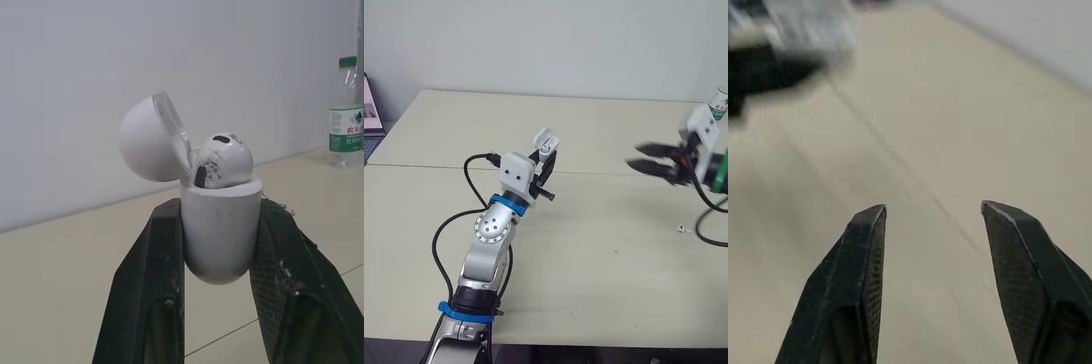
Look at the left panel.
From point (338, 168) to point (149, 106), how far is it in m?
0.641

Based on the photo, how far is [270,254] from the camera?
67 mm

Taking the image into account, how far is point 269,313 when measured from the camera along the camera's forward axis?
0.068 metres

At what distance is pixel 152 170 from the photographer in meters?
0.070

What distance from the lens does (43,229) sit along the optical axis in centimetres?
52.1

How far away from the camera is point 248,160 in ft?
0.246

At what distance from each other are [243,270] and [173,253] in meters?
0.023

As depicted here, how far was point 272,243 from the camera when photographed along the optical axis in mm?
67

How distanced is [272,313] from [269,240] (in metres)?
0.016

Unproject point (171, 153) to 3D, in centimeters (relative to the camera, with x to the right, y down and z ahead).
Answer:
(-0.2, -0.6, 6.6)

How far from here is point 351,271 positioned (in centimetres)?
29.8

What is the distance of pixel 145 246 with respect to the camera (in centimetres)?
7.0

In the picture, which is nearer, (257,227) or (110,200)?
(257,227)

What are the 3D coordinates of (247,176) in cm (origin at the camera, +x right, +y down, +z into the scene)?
(1.6, -0.1, 7.4)

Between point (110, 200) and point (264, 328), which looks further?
point (110, 200)

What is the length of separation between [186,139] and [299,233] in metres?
0.036

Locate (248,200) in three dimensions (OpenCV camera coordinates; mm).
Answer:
(16, 4, 70)

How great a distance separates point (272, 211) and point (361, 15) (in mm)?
896

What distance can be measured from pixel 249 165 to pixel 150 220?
0.094 ft

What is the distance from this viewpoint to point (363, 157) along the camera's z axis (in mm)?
672
